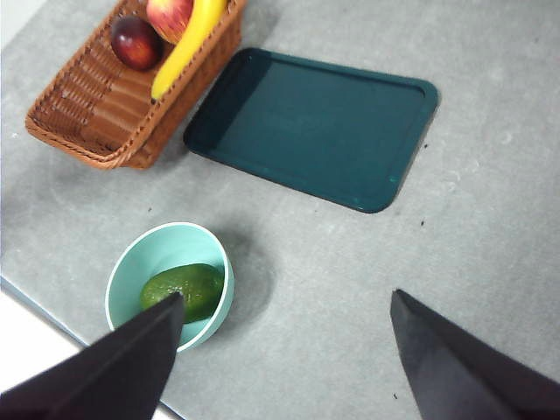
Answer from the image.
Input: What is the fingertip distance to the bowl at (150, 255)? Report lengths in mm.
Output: approximately 304 millimetres
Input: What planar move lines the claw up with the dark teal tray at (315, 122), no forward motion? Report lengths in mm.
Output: right: 32 millimetres and up: 3 millimetres
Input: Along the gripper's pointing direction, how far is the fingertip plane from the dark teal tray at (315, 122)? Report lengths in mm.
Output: approximately 346 millimetres
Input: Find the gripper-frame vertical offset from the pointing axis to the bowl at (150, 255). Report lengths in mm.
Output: down: 114 millimetres
